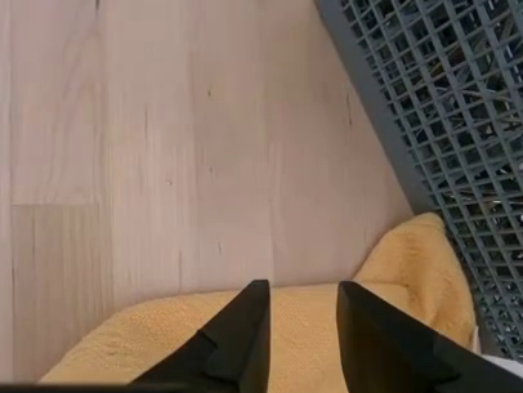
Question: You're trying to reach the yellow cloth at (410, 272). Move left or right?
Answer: right

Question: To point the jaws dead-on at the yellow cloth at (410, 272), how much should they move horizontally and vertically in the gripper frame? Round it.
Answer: right by 9 cm and down by 7 cm

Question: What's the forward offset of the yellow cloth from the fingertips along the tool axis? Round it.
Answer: 16 cm

